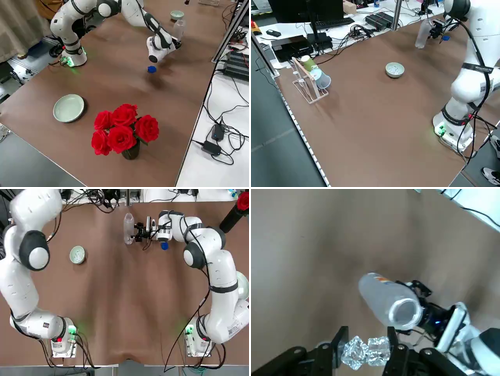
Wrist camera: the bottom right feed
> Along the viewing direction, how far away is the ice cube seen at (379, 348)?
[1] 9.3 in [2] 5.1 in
2
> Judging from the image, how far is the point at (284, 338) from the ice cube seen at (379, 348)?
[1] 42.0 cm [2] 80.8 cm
1
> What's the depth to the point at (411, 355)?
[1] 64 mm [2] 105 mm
2
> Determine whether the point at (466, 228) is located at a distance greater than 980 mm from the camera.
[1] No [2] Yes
1
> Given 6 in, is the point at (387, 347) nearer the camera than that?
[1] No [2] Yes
2
